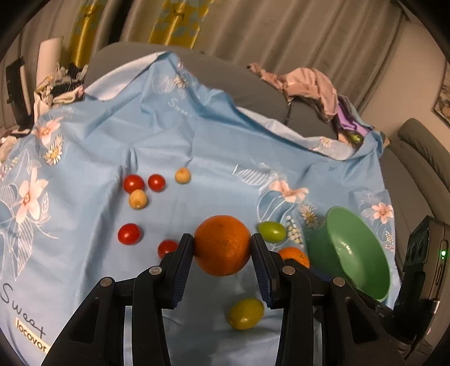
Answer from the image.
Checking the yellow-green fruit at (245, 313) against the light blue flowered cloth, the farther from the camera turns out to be the light blue flowered cloth.
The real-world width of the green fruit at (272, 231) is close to two inches.
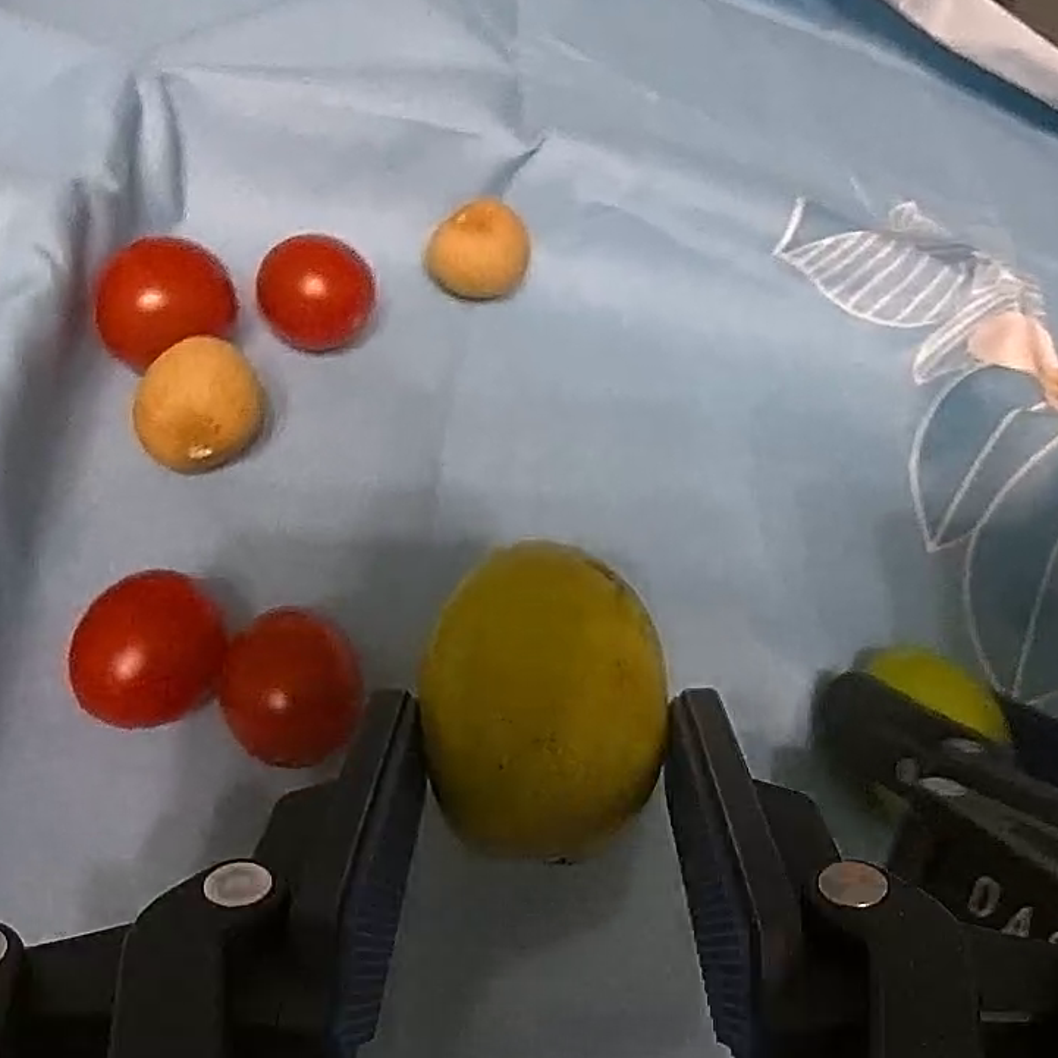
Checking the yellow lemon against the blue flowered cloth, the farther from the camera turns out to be the blue flowered cloth.
